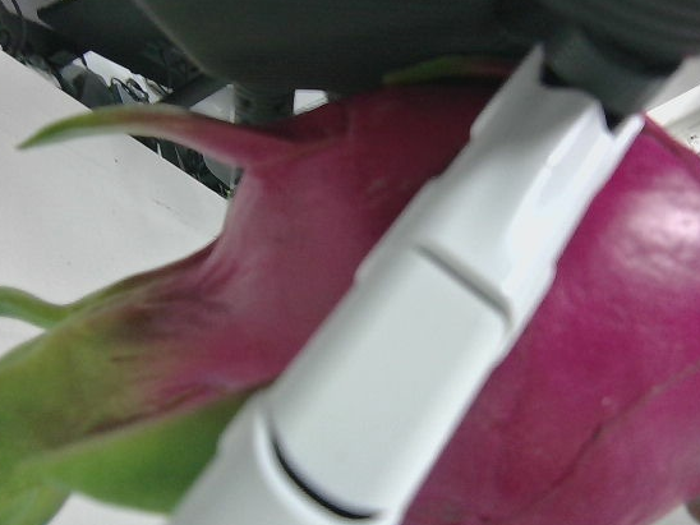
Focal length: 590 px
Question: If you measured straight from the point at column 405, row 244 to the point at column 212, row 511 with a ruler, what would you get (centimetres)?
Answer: 4 cm

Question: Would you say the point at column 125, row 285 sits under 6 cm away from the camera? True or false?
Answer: false

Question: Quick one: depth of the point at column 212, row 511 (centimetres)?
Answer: 7 cm

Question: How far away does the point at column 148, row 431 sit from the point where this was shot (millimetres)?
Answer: 96 mm

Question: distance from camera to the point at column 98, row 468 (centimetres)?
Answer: 10 cm

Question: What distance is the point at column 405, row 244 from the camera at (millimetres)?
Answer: 72 mm

